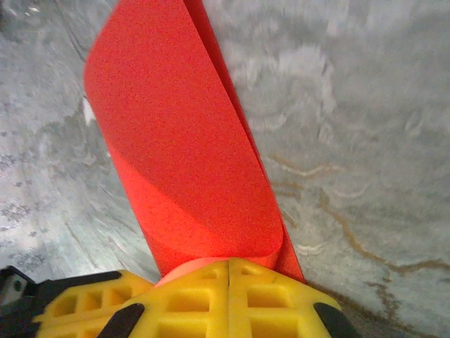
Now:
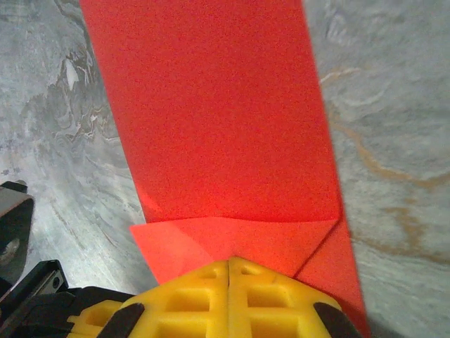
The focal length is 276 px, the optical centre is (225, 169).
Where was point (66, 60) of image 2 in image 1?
[83, 99]
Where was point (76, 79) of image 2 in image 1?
[93, 118]
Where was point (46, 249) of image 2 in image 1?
[56, 260]
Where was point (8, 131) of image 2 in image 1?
[22, 146]
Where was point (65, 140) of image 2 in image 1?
[80, 167]
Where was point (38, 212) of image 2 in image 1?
[49, 224]
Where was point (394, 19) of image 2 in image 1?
[371, 137]
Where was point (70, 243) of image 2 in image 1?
[83, 259]
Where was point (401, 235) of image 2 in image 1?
[381, 306]
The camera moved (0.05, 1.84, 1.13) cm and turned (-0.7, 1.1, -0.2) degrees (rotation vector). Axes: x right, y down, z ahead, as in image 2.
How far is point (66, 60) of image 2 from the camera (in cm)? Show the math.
Same point in image 1: (83, 99)
Lens distortion: small
With the camera's turn undone = (83, 99) rotated by (0.7, -1.1, 0.2) degrees = (76, 94)
Disparity in y = 94 - 60 = 34 px
Pixels from centre = 94 - 169 = -75 px
Depth = (focal length * move down - pixels from centre * move ahead) / disparity = (276 * 1.84 - (-75) * 1.13) / 34 = (507.84 - (-84.75)) / 34 = 592.59 / 34 = 17.4 cm
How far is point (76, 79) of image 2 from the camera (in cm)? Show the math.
Same point in image 1: (93, 118)
Lens distortion: small
With the camera's turn undone = (93, 118) rotated by (0.7, -1.1, 0.2) degrees = (86, 114)
Disparity in y = 114 - 79 = 35 px
Pixels from centre = 114 - 169 = -55 px
Depth = (focal length * move down - pixels from centre * move ahead) / disparity = (276 * 1.84 - (-55) * 1.13) / 35 = (507.84 - (-62.15)) / 35 = 569.99 / 35 = 16.3 cm
